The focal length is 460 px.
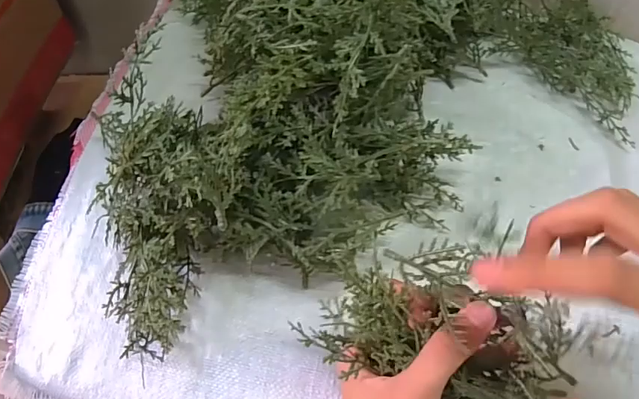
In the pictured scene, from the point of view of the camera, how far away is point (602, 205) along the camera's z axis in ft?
0.542

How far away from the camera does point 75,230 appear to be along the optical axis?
0.396m

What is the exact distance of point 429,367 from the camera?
8.02 inches

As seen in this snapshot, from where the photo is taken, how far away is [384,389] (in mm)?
216

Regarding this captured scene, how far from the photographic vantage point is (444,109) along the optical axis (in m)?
0.419

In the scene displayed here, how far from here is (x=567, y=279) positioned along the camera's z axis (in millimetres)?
142

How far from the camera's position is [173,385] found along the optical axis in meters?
0.317

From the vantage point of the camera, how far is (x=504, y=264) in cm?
15.7

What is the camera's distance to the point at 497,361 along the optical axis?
0.702 ft
